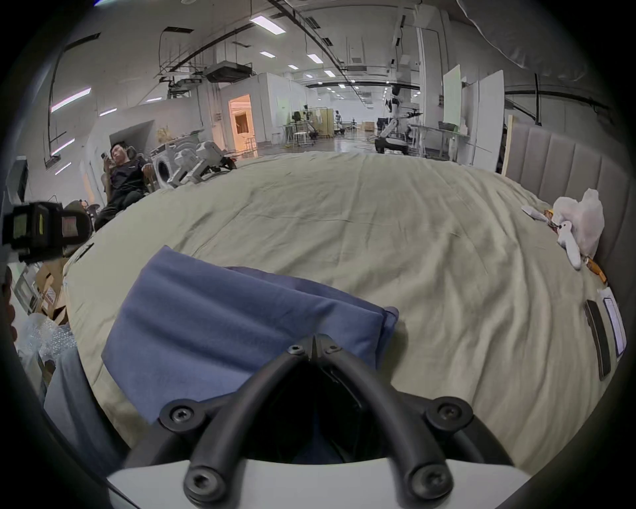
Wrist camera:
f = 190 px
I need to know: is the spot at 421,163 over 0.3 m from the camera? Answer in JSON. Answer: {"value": true}
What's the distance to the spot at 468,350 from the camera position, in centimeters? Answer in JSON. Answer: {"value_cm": 11.3}
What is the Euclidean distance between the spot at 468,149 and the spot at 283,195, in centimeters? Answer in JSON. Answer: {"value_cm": 383.1}
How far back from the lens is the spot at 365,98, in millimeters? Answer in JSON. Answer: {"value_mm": 4753}
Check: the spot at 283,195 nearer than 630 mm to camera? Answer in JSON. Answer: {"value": true}
